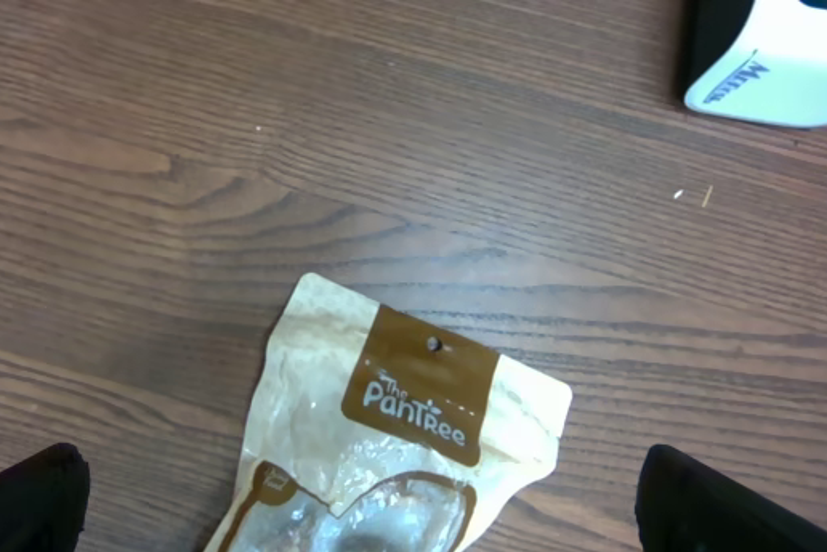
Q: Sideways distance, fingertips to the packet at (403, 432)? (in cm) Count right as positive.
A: 2.4
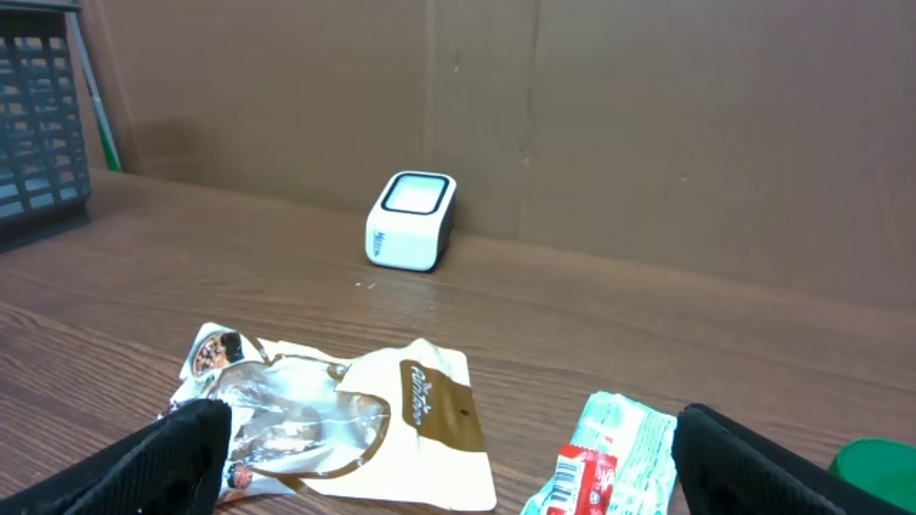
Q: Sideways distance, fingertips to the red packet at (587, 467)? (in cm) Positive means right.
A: 8.0
